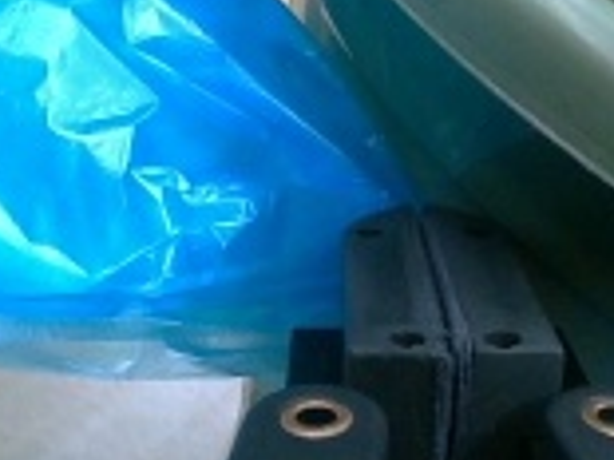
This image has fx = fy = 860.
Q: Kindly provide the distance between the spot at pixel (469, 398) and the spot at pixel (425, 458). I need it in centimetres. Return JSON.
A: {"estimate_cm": 0.7}
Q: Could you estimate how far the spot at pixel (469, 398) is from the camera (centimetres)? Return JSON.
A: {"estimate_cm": 7.9}
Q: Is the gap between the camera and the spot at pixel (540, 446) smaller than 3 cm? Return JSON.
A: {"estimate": false}
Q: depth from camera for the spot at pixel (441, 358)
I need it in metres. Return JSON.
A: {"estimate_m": 0.079}
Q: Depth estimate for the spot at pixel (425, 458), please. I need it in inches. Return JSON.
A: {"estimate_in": 3.2}
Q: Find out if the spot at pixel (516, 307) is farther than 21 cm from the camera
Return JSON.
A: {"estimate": false}
